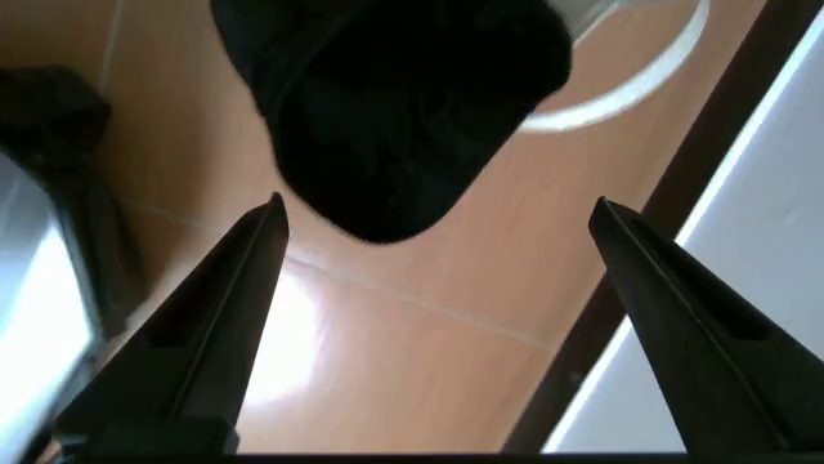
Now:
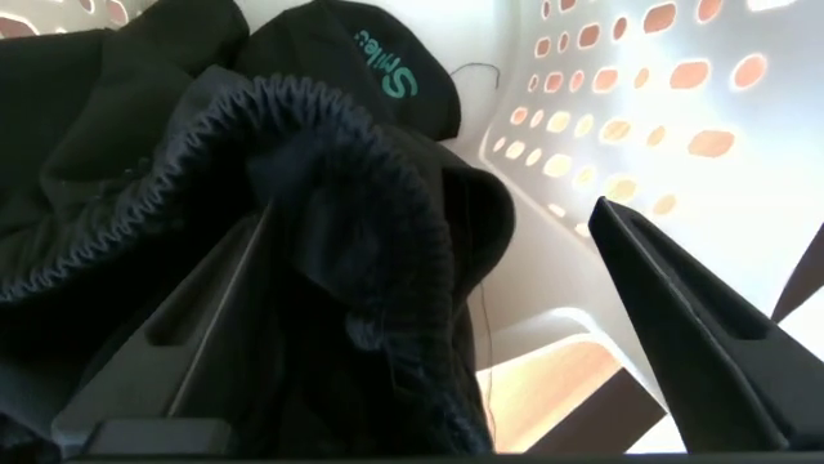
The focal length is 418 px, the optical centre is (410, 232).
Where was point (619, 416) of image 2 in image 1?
[687, 192]
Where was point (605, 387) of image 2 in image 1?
[669, 178]
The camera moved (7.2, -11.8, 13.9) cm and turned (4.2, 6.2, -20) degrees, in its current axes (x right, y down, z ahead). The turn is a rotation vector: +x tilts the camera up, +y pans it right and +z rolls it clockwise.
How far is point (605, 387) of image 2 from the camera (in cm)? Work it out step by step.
In image 1: (669, 178)
Lens distortion: small
Corrected for the turn = (669, 178) rotated by (-4.2, -6.2, 20) degrees = (609, 289)
Parallax in y = 289 - 387 = -98 px
Pixels from centre = 289 - 232 = 57 px
Depth = (focal length * move down - pixels from centre * move ahead) / parallax = (418 * (-11.8) - 57 * 13.9) / (-98) = (-4932.4 - 792.3) / (-98) = -5724.7 / (-98) = 58.4 cm
